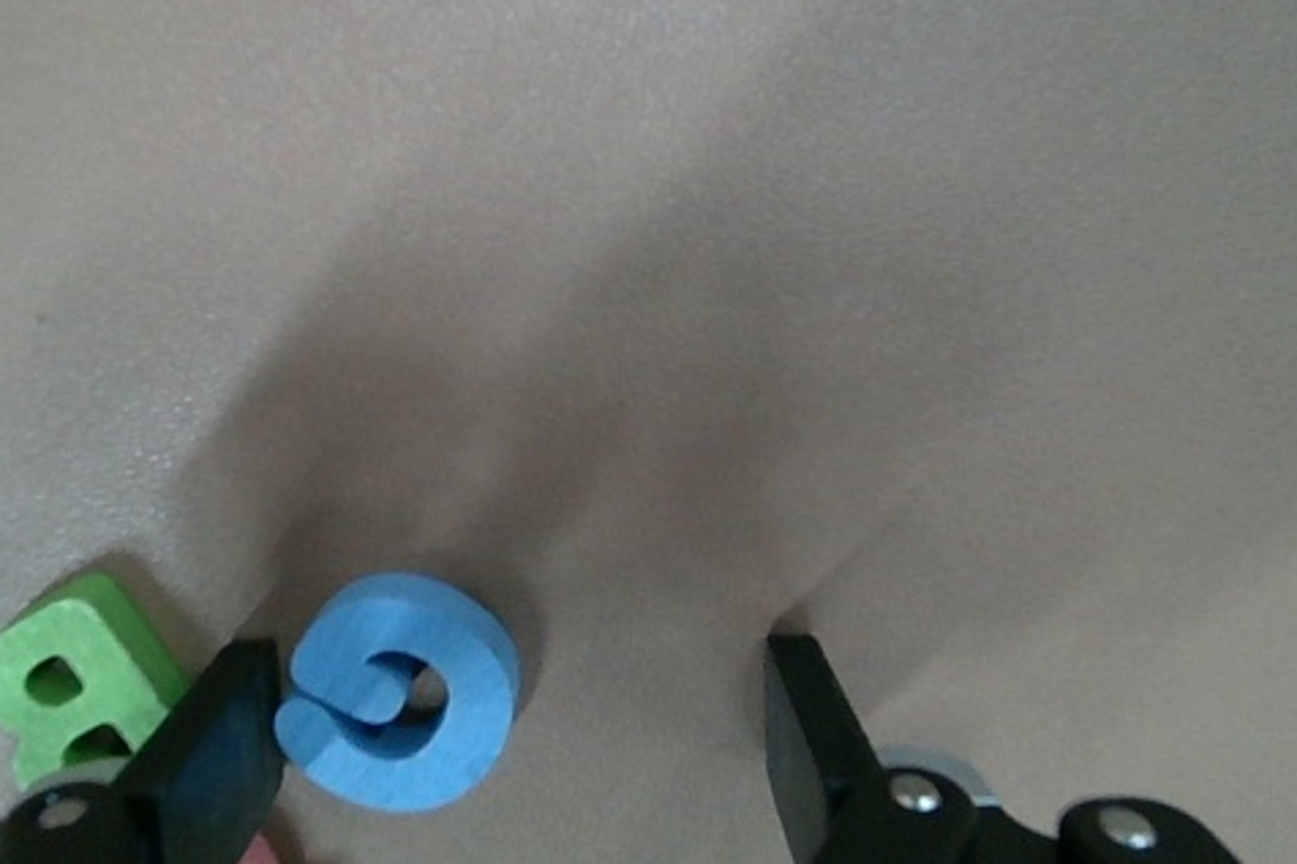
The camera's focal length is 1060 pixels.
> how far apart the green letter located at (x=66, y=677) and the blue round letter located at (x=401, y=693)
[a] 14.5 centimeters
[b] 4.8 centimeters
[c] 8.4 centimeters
b
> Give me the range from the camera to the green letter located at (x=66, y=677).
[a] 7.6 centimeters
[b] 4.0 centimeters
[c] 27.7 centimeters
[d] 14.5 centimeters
d
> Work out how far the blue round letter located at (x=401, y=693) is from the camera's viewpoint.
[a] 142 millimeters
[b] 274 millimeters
a
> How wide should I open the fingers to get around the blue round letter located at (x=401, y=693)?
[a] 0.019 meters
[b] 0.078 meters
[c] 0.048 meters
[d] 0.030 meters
d
